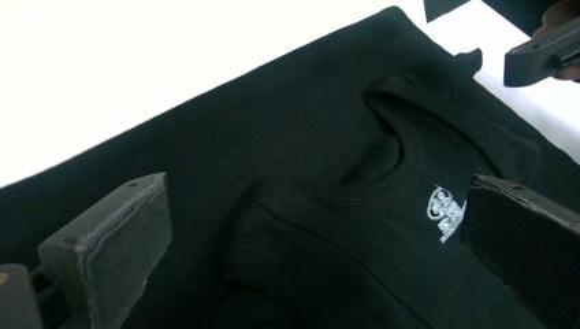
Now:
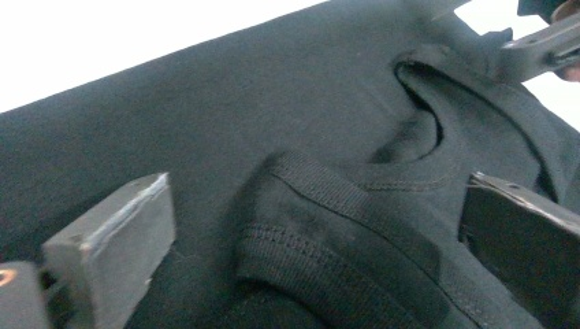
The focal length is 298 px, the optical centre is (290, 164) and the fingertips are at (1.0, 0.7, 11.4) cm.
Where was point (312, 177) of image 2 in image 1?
[283, 200]
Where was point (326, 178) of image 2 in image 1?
[295, 200]
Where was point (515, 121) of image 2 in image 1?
[470, 138]
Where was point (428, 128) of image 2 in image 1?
[391, 150]
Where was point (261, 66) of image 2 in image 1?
[246, 110]
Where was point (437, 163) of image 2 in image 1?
[396, 181]
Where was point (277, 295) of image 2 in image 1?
[252, 291]
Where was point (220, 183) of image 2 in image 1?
[213, 208]
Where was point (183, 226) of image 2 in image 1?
[184, 243]
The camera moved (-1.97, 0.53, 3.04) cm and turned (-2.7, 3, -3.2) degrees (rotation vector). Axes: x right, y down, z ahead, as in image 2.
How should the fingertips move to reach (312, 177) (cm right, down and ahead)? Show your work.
Match in image 1: (283, 200)
Lens distortion: small
Without the rotation = (283, 200) rotated by (2.7, -3, 3.2) degrees = (266, 185)
Parallax in x = 266 - 312 = -46 px
Pixels from centre = 266 - 290 = -24 px
Depth = (focal length × move right - pixels from centre × move ahead) / parallax = (298 × (-1.97) - (-24) × 3.04) / (-46) = (-587.06 - (-72.96)) / (-46) = -514.1 / (-46) = 11.2 cm
Right of the camera = (x - centre x) × depth / focal length = (312 - 290) × 11.2 / 298 = 0.8 cm
Down from the camera = (y - centre y) × depth / focal length = (177 - 164) × 11.2 / 298 = 0.5 cm
Offset = (right, down, depth) - fingertips = (0.8, 0.5, 11.2) - (1.0, 0.7, 11.4) = (-0.2, -0.2, -0.2) cm
Between the fingers? yes
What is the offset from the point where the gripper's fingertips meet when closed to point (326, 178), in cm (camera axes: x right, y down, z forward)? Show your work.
Match in image 1: (295, 200)
Lens distortion: small
Without the rotation = (295, 200) rotated by (2.7, -3, 3.2) degrees = (278, 186)
Parallax in x = 278 - 326 = -48 px
Pixels from centre = 278 - 290 = -12 px
Depth = (focal length × move right - pixels from centre × move ahead) / parallax = (298 × (-1.97) - (-12) × 3.04) / (-48) = (-587.06 - (-36.48)) / (-48) = -550.58 / (-48) = 11.5 cm
Right of the camera = (x - centre x) × depth / focal length = (326 - 290) × 11.5 / 298 = 1.4 cm
Down from the camera = (y - centre y) × depth / focal length = (178 - 164) × 11.5 / 298 = 0.5 cm
Offset = (right, down, depth) - fingertips = (1.4, 0.5, 11.5) - (1.0, 0.7, 11.4) = (0.4, -0.2, 0.1) cm
Between the fingers? yes
